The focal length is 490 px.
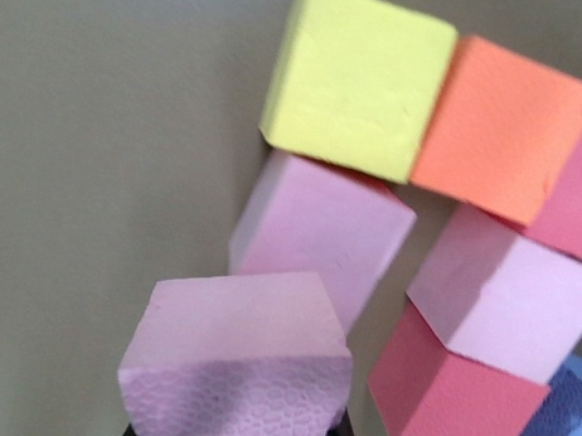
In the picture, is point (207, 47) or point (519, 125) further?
point (207, 47)

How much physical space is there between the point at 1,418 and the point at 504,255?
0.976 ft

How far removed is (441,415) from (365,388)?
72 mm

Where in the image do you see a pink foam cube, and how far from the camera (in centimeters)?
(236, 392), 12.2 centimeters

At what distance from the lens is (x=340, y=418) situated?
0.436 ft

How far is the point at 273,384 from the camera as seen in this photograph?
123 mm

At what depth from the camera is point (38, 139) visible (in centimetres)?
23.9

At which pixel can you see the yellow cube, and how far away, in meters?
(359, 77), 0.184 meters

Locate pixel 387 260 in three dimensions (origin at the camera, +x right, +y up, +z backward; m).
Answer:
(0.041, -0.018, -0.209)

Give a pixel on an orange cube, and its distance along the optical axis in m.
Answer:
[507,126], 0.194 m

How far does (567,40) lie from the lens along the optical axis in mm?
251

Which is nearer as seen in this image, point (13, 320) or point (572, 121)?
point (572, 121)

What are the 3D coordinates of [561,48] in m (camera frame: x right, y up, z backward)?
(0.136, 0.085, -0.251)

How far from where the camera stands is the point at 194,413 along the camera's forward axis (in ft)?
0.400

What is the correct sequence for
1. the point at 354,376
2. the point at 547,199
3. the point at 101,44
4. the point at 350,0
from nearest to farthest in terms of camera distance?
the point at 350,0
the point at 547,199
the point at 101,44
the point at 354,376

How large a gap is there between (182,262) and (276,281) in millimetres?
105

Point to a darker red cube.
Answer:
[456, 398]

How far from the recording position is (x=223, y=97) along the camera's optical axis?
0.793 feet

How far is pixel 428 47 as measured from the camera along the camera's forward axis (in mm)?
183

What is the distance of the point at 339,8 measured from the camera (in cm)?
17.7

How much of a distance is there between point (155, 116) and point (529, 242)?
0.183 m
